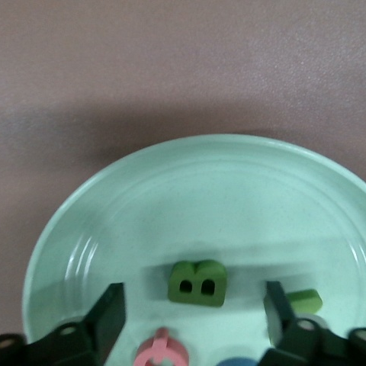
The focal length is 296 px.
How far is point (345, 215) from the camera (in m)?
0.15
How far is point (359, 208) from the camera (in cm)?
13.9
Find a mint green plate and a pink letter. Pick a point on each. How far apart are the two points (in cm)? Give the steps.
Mint green plate: at (220, 197), depth ≈ 15.2 cm
Pink letter: at (162, 351), depth ≈ 17.0 cm
Difference across the image ≈ 9.6 cm
Depth difference = 17.0 - 15.2 = 1.8 cm
Total distance = sqrt(difference across the image^2 + depth difference^2) = sqrt(9.6^2 + 1.8^2) = 9.8 cm
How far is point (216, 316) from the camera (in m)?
0.17
